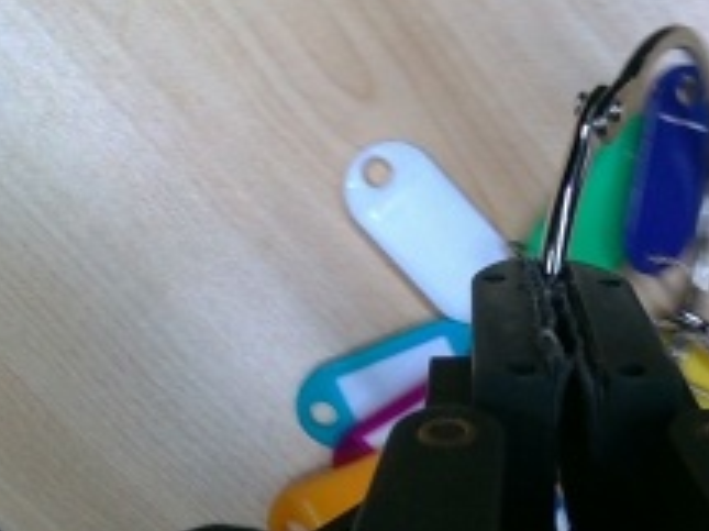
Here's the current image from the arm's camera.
In this picture, how far from the camera is the keys at pixel (x=638, y=183)? A rough figure will do. Answer in a sentence.

The distance from the camera to the keys at pixel (x=638, y=183) is 153 mm.

Which is further off, the surface at (x=252, y=417) or the surface at (x=651, y=427)? Answer in a sentence.

When the surface at (x=252, y=417) and the surface at (x=651, y=427) are compared by camera distance, the farther is the surface at (x=252, y=417).

Estimate depth: the surface at (x=14, y=57). A rough figure will do. Answer in a sentence.

In camera coordinates, the surface at (x=14, y=57) has a depth of 171 mm.

Estimate the distance from the camera to the surface at (x=542, y=123). A rough figure will do. Answer in a sentence.

The surface at (x=542, y=123) appears at a camera distance of 161 mm.

Quick one: depth of the surface at (x=34, y=512)? A rough figure will do. Answer in a sentence.

The image puts the surface at (x=34, y=512) at a depth of 184 mm.

Tell me how far into the scene the surface at (x=377, y=212) sits, measured from the camera. A rough figure will do. Answer in a sentence.

From the viewpoint of this photo, the surface at (x=377, y=212) is 166 mm away.

how far away is the surface at (x=31, y=456) from the camera in this shot
A rough figure will do. Answer in a sentence.

Looking through the camera, the surface at (x=31, y=456) is about 182 mm away.

